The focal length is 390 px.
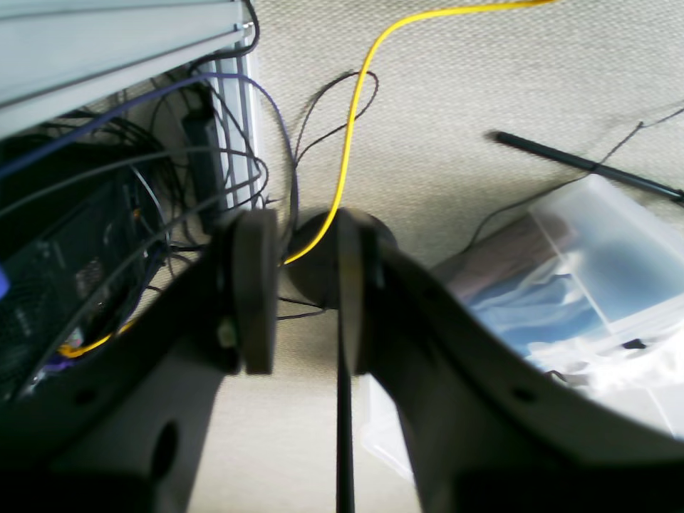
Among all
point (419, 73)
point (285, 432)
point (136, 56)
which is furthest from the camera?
point (285, 432)

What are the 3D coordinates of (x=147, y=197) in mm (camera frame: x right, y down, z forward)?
(-322, -97, 619)

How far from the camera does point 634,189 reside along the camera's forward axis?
0.695 metres

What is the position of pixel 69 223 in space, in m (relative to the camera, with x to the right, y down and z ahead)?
(-0.333, -0.041, 0.446)

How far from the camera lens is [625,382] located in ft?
2.383

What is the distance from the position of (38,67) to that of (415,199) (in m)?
0.597

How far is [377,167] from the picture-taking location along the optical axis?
2.174 feet

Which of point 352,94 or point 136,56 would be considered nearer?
point 136,56

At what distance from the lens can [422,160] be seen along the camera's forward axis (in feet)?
2.166

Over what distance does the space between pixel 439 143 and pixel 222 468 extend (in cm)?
116.7

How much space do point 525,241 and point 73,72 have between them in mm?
685

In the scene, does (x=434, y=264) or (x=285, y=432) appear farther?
(x=285, y=432)

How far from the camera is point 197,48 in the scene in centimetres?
34.3

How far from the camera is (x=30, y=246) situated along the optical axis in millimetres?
391

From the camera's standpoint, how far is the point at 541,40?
0.564 metres

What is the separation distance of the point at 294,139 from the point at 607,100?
0.470 metres

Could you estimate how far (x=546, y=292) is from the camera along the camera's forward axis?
635mm

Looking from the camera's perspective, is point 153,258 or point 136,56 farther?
point 153,258

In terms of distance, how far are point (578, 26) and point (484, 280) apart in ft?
1.321

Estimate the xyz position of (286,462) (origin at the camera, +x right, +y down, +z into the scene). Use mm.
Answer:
(-174, 635, 1188)

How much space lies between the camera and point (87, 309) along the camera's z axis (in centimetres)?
48.5

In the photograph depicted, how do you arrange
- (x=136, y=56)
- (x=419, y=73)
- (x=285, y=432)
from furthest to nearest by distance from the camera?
1. (x=285, y=432)
2. (x=419, y=73)
3. (x=136, y=56)
